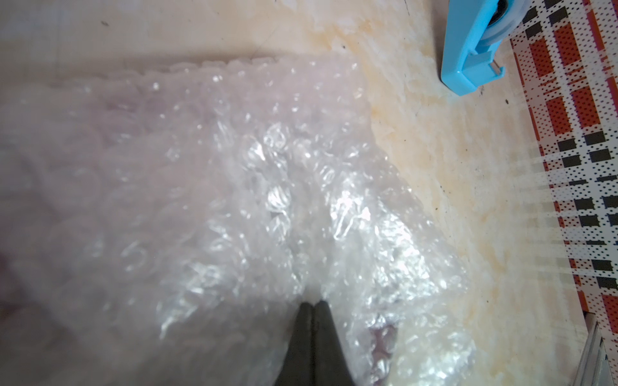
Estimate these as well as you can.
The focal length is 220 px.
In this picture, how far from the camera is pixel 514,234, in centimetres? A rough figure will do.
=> Measured from the camera, pixel 514,234 is 28 cm away.
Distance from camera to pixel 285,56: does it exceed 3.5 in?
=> yes
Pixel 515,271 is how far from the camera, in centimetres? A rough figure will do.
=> Along the camera's viewing axis, pixel 515,271 is 26 cm out.
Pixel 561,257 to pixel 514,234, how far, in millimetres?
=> A string stretched from pixel 561,257 to pixel 514,234 would measure 223 mm.
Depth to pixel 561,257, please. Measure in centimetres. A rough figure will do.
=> Seen from the camera, pixel 561,257 lies at a depth of 38 cm.
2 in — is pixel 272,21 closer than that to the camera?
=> no
